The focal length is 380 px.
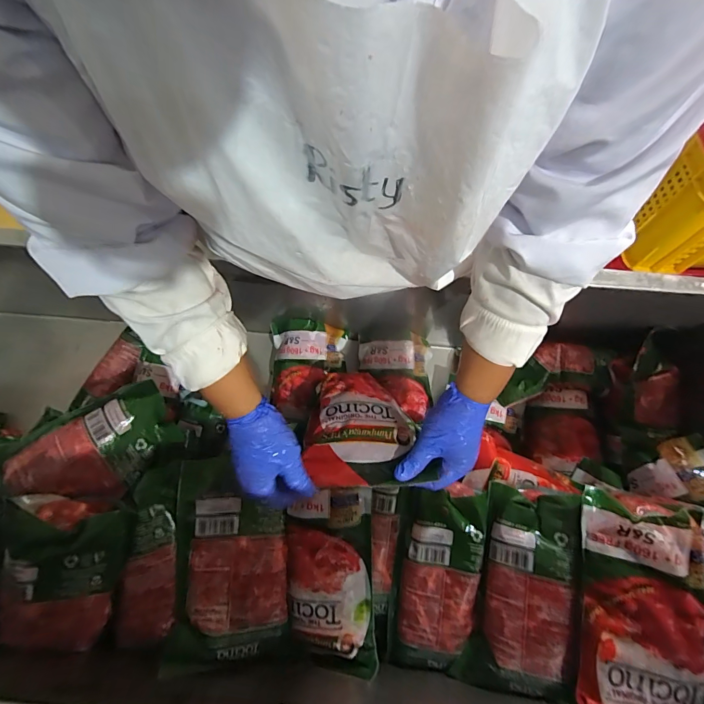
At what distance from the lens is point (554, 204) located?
261mm

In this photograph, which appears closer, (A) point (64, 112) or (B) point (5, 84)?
(B) point (5, 84)

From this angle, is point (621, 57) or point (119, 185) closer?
point (621, 57)

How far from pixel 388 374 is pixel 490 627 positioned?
347mm

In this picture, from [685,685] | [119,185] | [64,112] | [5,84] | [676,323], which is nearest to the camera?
[5,84]

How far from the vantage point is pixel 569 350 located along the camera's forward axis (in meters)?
0.582

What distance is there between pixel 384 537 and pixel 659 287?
46.3 centimetres

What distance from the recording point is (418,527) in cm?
46.1

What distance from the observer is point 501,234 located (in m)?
0.297

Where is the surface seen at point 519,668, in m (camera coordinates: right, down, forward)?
(0.177, 0.335, 0.398)

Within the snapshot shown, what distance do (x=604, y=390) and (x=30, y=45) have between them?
70.6 cm

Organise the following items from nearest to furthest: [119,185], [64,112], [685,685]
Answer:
[64,112] < [119,185] < [685,685]

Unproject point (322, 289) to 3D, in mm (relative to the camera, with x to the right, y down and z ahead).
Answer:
(-27, -59, 353)

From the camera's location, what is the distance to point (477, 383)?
14.99 inches

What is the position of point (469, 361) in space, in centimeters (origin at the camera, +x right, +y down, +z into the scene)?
(12.1, 1.0, 38.5)

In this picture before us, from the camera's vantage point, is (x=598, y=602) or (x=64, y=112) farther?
(x=598, y=602)

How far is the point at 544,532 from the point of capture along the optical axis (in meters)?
0.433

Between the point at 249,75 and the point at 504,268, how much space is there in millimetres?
237

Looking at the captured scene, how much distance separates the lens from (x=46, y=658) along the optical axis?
1.345ft

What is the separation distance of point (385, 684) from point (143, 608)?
289 mm

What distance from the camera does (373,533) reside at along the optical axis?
46.0cm

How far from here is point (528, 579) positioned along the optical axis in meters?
0.416

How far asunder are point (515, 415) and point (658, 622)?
0.940 ft
